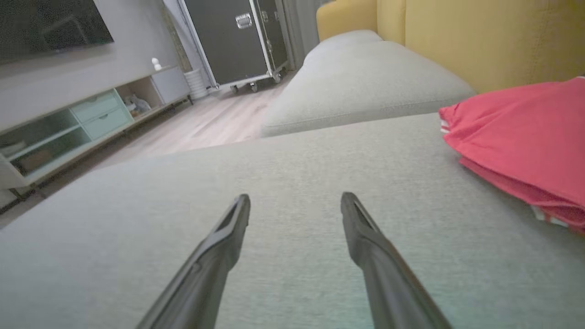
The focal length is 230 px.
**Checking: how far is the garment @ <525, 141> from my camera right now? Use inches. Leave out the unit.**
6.9

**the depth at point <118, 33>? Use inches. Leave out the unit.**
89.6

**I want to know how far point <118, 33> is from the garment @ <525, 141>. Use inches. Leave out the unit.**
129.8

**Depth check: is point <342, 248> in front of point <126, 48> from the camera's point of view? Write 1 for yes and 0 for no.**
1

